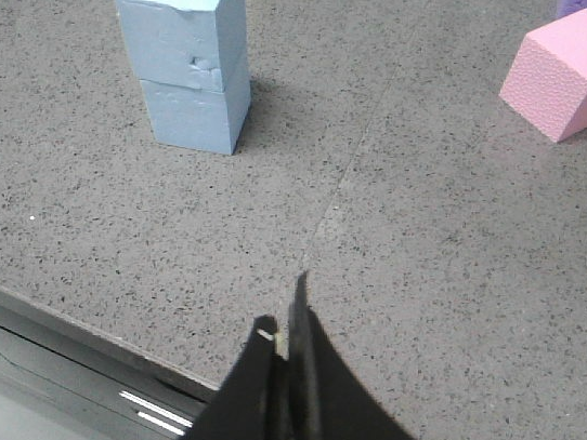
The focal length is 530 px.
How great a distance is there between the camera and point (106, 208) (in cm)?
36.2

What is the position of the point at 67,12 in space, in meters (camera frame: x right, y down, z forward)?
(-0.206, -0.189, 0.480)

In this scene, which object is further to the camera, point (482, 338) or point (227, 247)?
point (227, 247)

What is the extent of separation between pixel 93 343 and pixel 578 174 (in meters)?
0.350

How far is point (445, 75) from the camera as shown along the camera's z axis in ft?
1.467

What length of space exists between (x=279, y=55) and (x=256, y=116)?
2.94 inches

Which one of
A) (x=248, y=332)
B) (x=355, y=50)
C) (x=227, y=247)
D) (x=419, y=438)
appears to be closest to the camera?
(x=419, y=438)

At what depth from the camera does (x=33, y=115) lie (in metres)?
0.408

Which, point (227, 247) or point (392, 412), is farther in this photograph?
point (227, 247)

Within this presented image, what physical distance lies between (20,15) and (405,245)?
0.399 meters

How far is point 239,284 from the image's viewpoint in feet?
1.092

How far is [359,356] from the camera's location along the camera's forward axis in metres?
0.310

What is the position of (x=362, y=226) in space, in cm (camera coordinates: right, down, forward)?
(4.6, 0.4, 36.0)

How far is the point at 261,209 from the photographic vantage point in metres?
0.365

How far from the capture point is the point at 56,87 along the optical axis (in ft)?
1.397

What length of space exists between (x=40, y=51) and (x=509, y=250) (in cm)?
40.3

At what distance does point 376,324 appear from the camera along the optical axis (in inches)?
12.64

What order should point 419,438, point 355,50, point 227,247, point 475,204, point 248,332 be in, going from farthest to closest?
point 355,50 > point 475,204 > point 227,247 > point 248,332 > point 419,438

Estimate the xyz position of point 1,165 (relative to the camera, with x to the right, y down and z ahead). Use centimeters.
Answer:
(-21.0, -3.9, 37.9)

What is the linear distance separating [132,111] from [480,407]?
316 millimetres

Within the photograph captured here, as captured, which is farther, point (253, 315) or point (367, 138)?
point (367, 138)

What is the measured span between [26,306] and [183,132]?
15.3cm

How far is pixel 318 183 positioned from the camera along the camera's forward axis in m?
0.379
